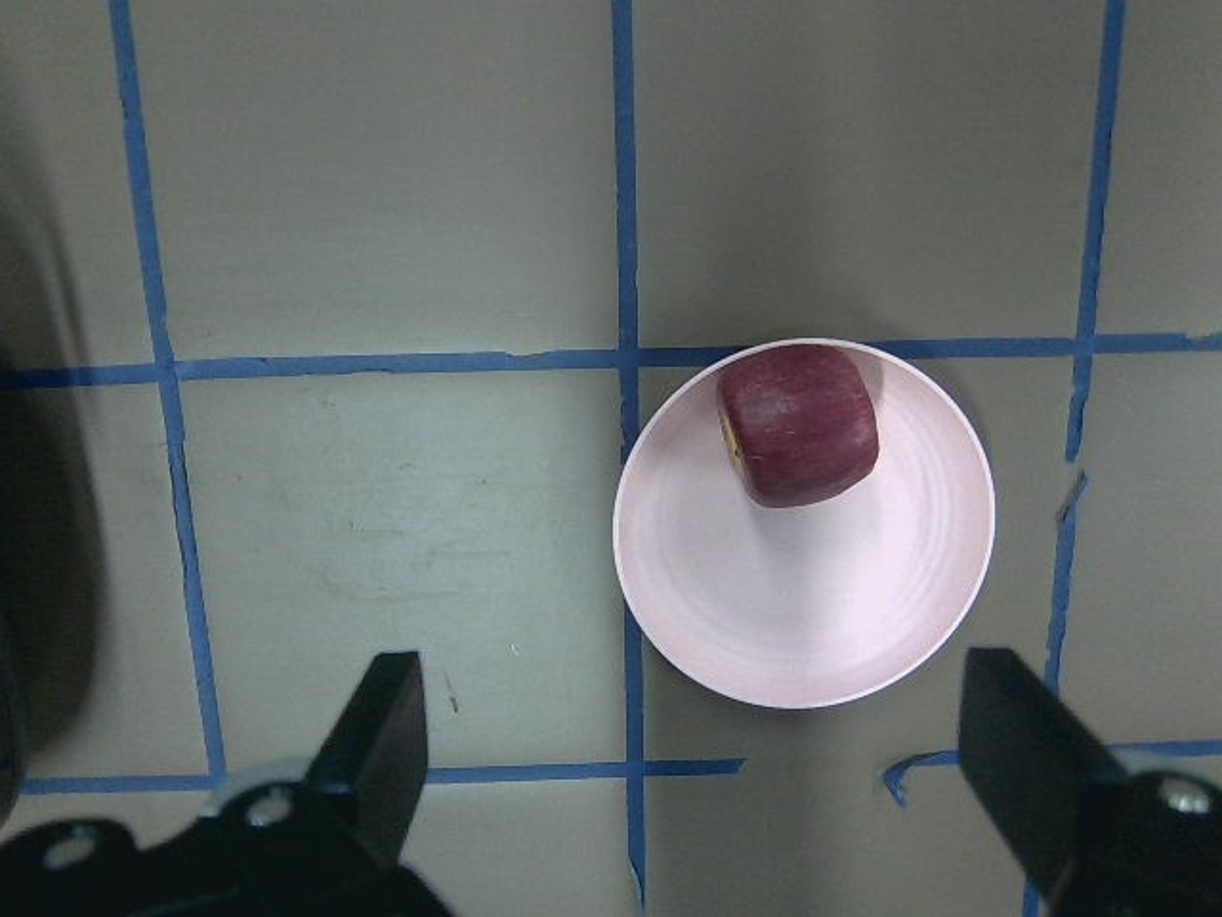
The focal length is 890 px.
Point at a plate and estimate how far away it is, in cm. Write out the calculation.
Location: (808, 606)
Opposite edges: (668, 659), (938, 388)
Apparent span = √((938 - 668)² + (659 - 388)²) = 383 px
Physical span ≈ 19.7 cm
Distance = focal length × physical span / apparent span = 890 × 19.7 / 383 = 45.8 cm
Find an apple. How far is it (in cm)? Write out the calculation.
Location: (799, 428)
Opposite edges: (777, 346), (820, 498)
Apparent span = √((820 - 777)² + (498 - 346)²) = 158 px
Physical span ≈ 7.4 cm
Distance = focal length × physical span / apparent span = 890 × 7.4 / 158 = 41.7 cm
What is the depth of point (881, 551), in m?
0.488
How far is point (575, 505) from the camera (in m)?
0.483
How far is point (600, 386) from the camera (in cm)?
46.9
